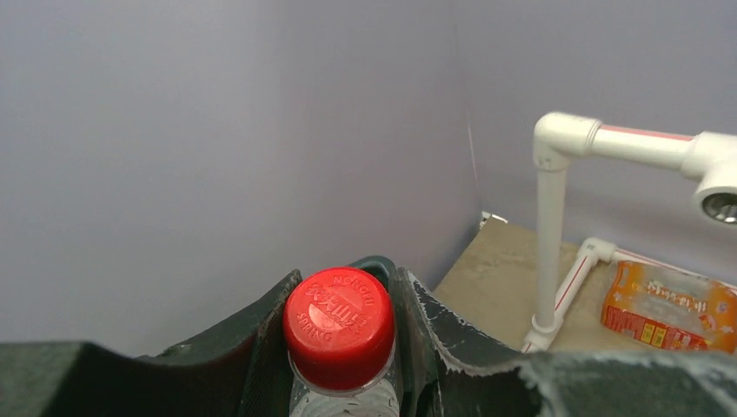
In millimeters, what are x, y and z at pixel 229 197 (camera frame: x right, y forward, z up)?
(-149, 388, 13)

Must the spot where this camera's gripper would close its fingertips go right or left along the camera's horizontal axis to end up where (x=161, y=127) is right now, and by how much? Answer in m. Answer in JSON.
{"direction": "left", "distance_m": 0.176}

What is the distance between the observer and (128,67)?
29.1 cm

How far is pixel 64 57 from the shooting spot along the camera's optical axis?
0.863ft

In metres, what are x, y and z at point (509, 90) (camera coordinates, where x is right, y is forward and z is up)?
(0.205, 0.562, 0.179)

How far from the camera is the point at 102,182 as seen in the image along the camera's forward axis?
0.303m

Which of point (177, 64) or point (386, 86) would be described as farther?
point (386, 86)

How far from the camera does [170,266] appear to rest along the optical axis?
366 millimetres

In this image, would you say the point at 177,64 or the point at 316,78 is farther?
the point at 316,78

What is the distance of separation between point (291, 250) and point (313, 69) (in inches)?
8.49

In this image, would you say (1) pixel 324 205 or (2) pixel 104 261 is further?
(1) pixel 324 205

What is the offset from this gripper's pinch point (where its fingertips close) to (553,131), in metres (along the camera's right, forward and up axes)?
(0.158, 0.164, 0.090)

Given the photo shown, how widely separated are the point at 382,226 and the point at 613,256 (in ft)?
1.249

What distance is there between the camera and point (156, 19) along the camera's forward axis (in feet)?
0.964

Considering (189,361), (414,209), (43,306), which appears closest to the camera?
(189,361)

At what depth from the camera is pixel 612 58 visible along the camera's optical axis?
44.1 centimetres

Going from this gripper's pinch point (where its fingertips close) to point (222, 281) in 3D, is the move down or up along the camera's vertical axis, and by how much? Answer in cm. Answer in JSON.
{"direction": "down", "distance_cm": 5.4}

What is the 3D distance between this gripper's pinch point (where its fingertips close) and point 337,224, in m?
0.365

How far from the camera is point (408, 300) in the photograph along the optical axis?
106 mm

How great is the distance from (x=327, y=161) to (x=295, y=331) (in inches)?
14.97

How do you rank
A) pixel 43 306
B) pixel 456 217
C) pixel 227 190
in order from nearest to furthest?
pixel 43 306
pixel 227 190
pixel 456 217

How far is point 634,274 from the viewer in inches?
20.88

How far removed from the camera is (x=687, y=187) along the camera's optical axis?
48.4 cm

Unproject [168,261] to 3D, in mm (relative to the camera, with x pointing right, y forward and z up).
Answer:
(-200, 363, -50)

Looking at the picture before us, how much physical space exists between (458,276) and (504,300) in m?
0.095

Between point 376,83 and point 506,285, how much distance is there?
41.2cm

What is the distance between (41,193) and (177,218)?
102 millimetres
